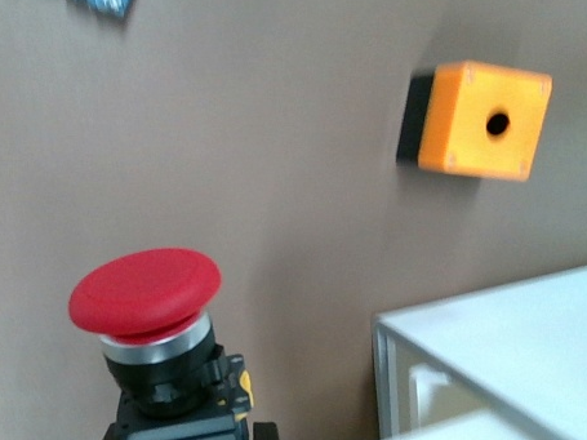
Is the red button's width bigger than 20 mm?
Answer: yep
Range to the red button (millimeters)?
Answer: Looks like 132 mm.
